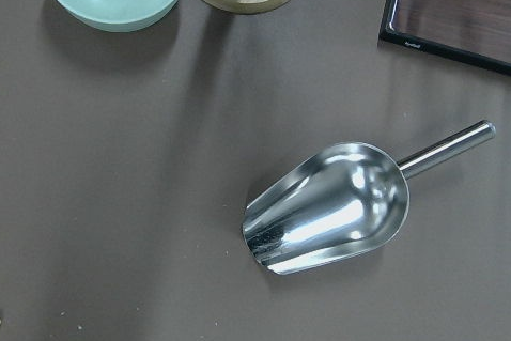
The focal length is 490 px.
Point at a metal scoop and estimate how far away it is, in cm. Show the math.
Location: (340, 205)
Endpoints: (353, 142), (391, 237)
Apparent size = sqrt((391 - 353)^2 + (237 - 142)^2) = 102 px
Actual size ≈ 9.0 cm
Distance from the camera = focal length * actual size / apparent size = 490 * 9.0 / 102 = 43.2 cm
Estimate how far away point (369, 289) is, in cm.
45.5
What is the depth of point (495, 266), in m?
0.468
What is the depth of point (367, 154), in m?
0.441
